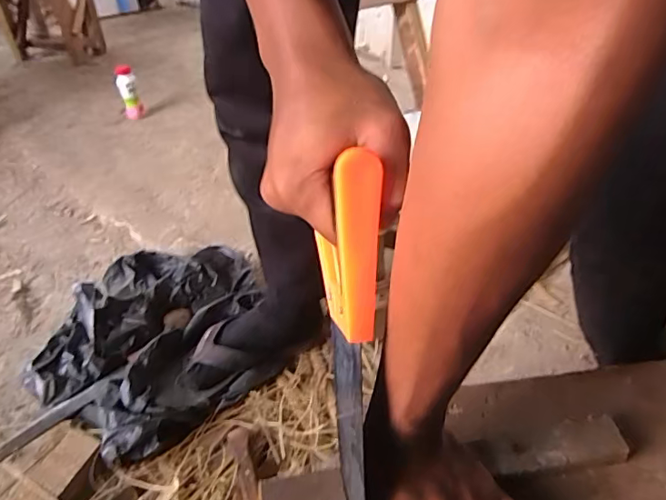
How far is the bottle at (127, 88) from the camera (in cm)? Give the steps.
Opposite edges: (120, 64), (136, 120)
True size ≈ 16.8 cm
Size in the image = √((136 − 120)² + (120 − 64)²) = 58 px
Focal length ≈ 500 px
Depth = focal length × true size ÷ size in the image = 500 × 16.8 ÷ 58 = 144.8 cm
